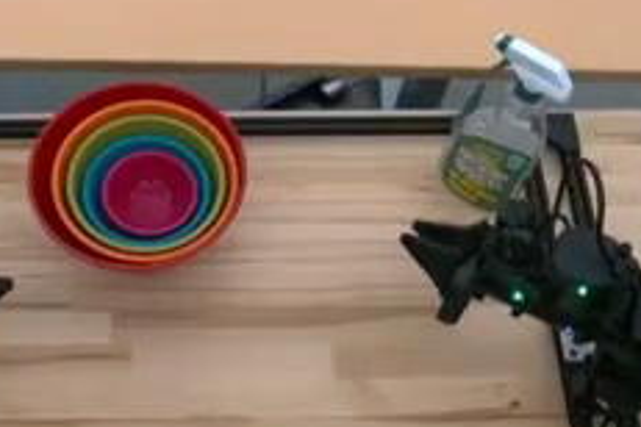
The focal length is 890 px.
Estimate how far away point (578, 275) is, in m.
0.813
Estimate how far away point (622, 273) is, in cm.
81.1
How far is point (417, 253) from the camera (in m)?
0.954
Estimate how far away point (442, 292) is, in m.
0.880
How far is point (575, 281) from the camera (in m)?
0.822
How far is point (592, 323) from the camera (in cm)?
88.9
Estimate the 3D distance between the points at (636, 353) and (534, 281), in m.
0.117
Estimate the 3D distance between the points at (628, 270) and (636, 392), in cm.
18.0
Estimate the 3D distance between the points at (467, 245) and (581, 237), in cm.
15.5
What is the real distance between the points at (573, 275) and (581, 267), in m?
0.011
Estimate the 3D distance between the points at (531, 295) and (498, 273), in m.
0.039
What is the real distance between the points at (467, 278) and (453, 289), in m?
0.018
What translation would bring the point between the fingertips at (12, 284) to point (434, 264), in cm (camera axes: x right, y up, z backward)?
45.9, 2.2, 3.7
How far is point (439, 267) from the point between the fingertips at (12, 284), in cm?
46.6
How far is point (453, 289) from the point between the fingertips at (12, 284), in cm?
47.1
